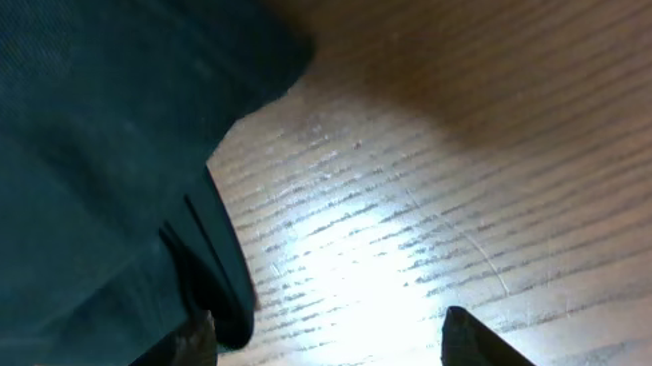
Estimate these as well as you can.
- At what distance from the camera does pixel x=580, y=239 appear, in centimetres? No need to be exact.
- About 14 centimetres
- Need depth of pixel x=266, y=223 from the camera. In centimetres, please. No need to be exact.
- About 15 centimetres
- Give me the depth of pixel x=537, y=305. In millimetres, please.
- About 146 millimetres
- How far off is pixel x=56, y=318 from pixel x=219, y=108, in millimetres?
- About 116 millimetres
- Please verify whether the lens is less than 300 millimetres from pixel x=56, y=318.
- Yes
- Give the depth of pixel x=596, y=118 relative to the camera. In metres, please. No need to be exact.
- About 0.13 metres
